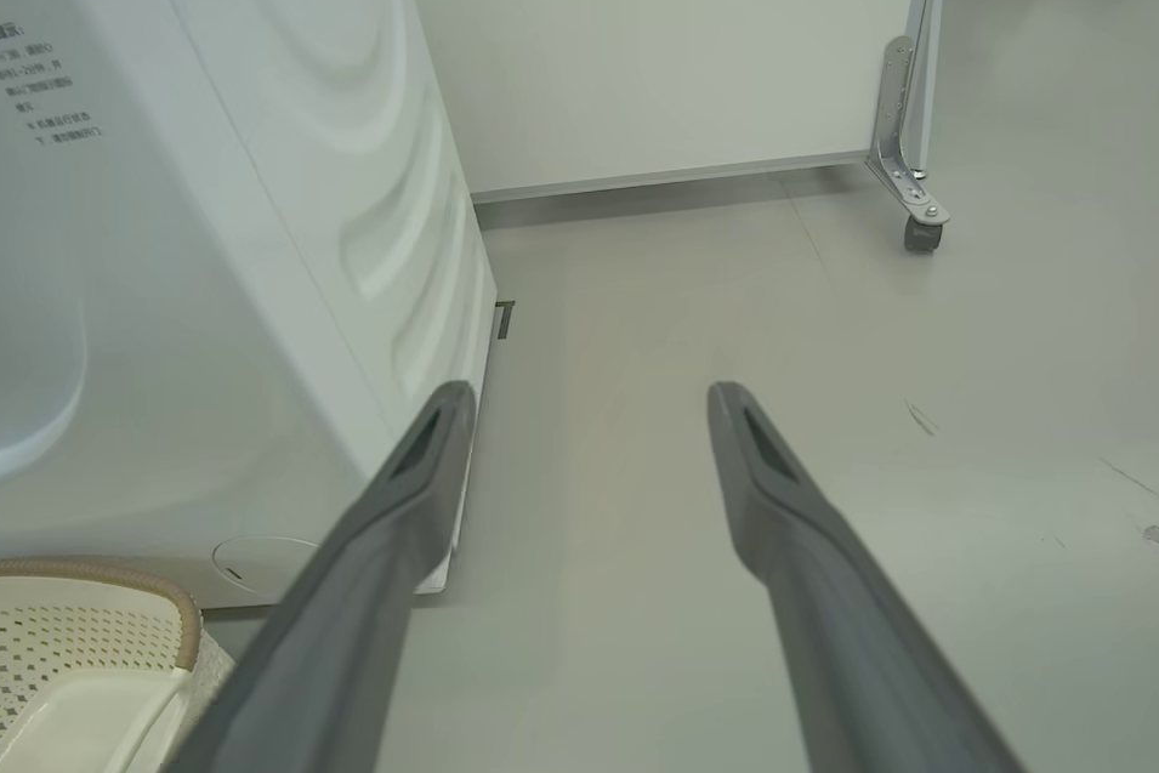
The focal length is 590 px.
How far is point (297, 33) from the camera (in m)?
0.334
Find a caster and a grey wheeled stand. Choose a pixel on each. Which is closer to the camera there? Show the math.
Caster: at (921, 234), depth ≈ 72.8 cm
Grey wheeled stand: at (888, 165), depth ≈ 81.3 cm
Depths: 72.8 < 81.3
Answer: caster
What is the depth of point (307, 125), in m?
0.340
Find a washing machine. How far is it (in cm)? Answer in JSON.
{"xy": [123, 89], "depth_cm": 21.3}
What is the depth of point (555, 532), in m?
0.543
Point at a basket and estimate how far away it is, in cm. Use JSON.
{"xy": [47, 671], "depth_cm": 48.0}
